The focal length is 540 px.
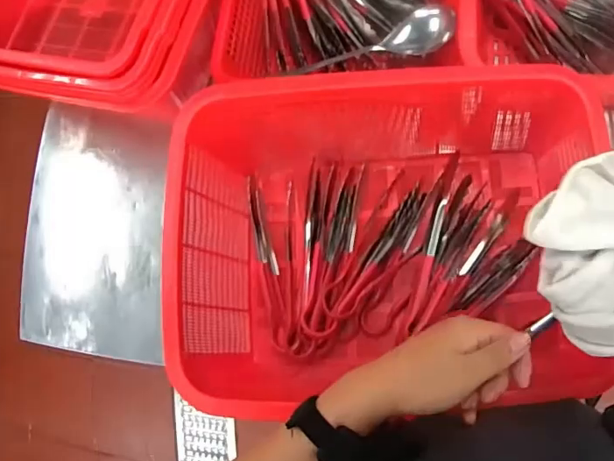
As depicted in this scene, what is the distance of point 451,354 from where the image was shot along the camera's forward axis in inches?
14.24

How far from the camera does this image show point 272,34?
2.514ft

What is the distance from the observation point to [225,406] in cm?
52.1

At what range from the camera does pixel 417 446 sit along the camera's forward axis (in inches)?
16.27

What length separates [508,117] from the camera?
26.19 inches

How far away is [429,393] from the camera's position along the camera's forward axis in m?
0.360

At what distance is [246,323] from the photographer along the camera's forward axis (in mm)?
709

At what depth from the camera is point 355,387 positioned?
37.6cm
